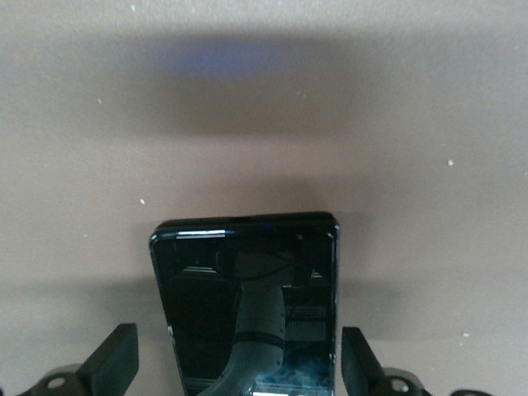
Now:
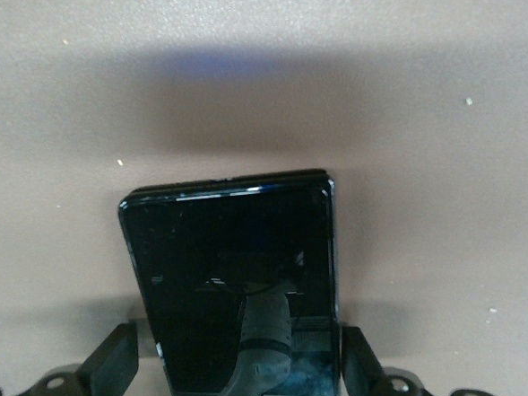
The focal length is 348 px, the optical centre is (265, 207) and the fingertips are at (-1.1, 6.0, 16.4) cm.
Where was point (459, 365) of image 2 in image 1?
[453, 352]
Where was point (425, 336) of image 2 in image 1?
[419, 321]
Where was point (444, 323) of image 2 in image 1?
[437, 310]
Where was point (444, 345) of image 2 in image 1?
[437, 331]
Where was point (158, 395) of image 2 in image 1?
[167, 375]
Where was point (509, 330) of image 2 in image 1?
[501, 319]
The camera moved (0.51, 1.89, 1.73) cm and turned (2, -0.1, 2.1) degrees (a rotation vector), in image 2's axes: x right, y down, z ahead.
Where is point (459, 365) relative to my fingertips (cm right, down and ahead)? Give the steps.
Match in image 1: (453, 352)
Lens distortion: small
With the camera's turn undone = (453, 352) rotated by (-2, 0.1, -2.1) degrees = (462, 359)
Disparity in y = 359 - 365 = -6 px, too small to triangulate
Estimated depth ≈ 15.4 cm
Right of the camera ≈ 8.7 cm
Down from the camera ≈ 7.1 cm
From the fingertips = (right, down, depth) - fingertips = (8.7, 7.1, 15.4) - (-1.1, 6.0, 16.4) = (9.8, 1.1, -1.0) cm
Would the fingertips close on that exact spot? no
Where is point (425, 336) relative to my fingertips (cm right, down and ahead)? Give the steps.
Match in image 1: (419, 321)
Lens distortion: small
With the camera's turn undone = (419, 321) rotated by (-2, 0.1, -2.1) degrees = (426, 329)
Disparity in y = 329 - 336 = -7 px, too small to triangulate
Estimated depth ≈ 14.7 cm
Right of the camera = (x - centre x) · depth / focal length = (425 - 265) · 14.7 / 348 = 6.8 cm
Down from the camera = (y - centre y) · depth / focal length = (336 - 207) · 14.7 / 348 = 5.4 cm
From the fingertips = (right, down, depth) - fingertips = (6.8, 5.4, 14.7) - (-1.1, 6.0, 16.4) = (7.9, -0.6, -1.7) cm
Would the fingertips close on that exact spot? no
